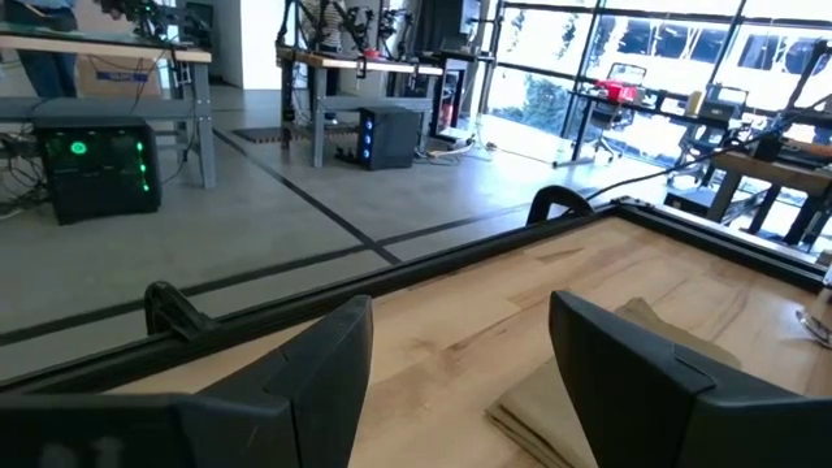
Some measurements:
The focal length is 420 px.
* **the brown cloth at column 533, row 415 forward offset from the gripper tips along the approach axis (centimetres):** 13.9
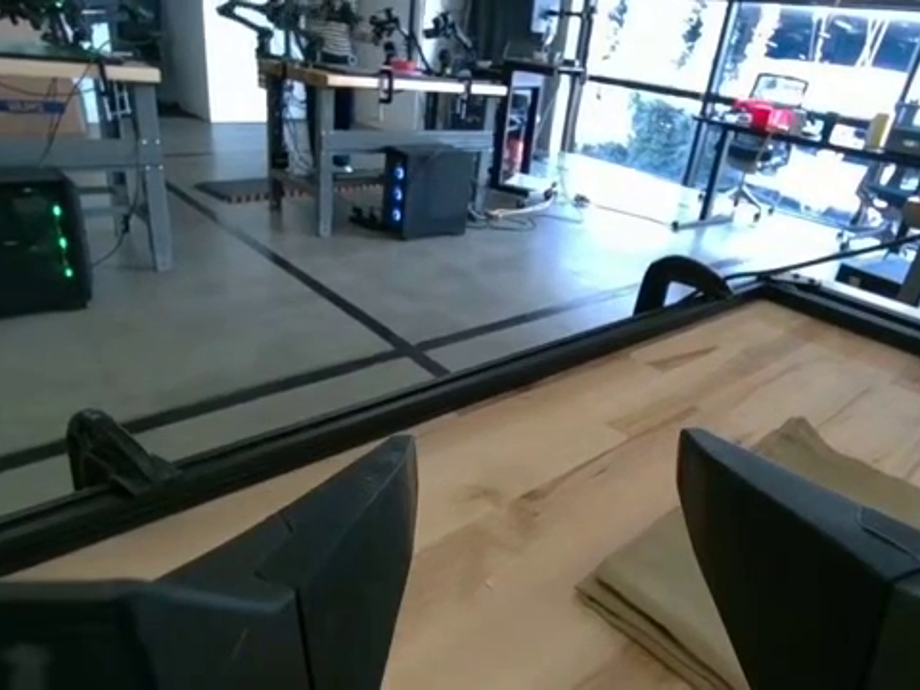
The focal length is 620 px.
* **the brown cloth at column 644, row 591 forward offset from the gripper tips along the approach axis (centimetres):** 14.4
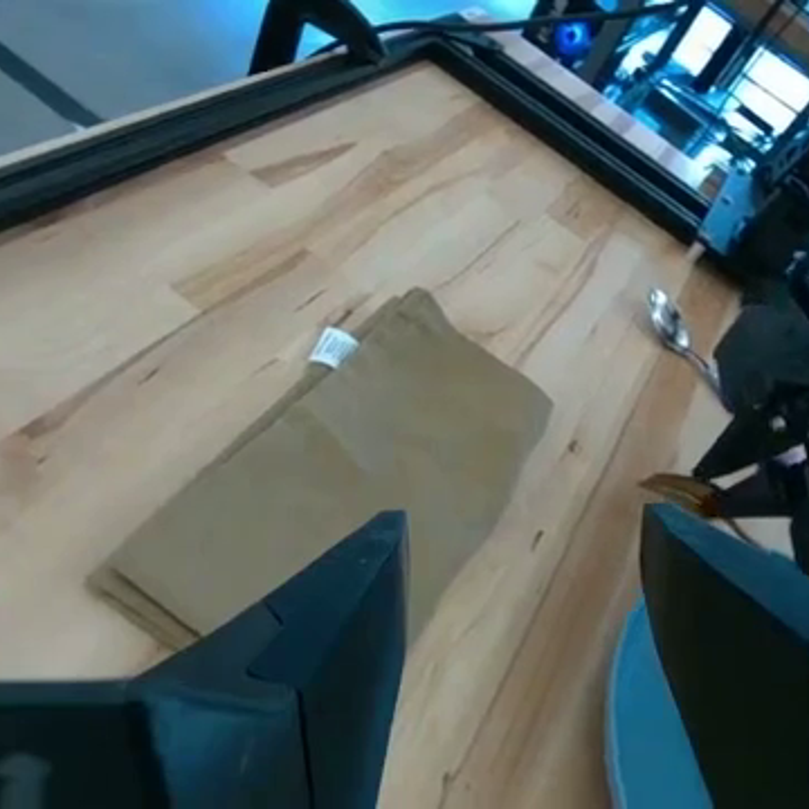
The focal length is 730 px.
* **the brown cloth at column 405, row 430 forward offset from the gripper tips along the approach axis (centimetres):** 25.0
